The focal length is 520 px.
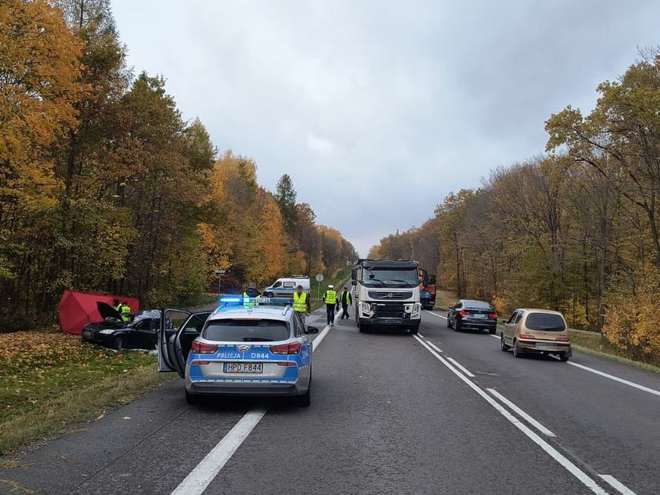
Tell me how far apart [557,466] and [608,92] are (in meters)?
21.6

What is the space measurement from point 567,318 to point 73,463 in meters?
41.3

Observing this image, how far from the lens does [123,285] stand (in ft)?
95.4

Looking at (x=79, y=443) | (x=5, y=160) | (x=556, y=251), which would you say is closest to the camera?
(x=79, y=443)

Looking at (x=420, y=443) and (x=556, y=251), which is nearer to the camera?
(x=420, y=443)

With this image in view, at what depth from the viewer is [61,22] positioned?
701 inches

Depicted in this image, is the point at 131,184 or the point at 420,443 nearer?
the point at 420,443

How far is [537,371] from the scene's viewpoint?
1321cm

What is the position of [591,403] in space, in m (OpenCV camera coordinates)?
(4.66, 2.78, 9.19)

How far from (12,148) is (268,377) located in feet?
43.9

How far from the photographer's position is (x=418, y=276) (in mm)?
21391

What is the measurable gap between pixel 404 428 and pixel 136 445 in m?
3.37

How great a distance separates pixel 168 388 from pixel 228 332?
2.66 metres

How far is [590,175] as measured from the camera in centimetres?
3187

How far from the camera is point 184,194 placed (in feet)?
85.0

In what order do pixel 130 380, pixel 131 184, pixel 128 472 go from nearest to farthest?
pixel 128 472
pixel 130 380
pixel 131 184

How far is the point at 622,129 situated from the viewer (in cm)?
2325

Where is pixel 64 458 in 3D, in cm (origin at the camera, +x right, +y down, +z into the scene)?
(-275, 218, 543)

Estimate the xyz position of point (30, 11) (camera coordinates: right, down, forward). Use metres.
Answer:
(-9.43, -7.46, 16.58)

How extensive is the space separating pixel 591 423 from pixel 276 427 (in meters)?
4.62

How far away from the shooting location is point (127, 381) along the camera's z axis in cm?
978

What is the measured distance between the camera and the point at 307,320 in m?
26.6

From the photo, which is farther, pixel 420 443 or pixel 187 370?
pixel 187 370
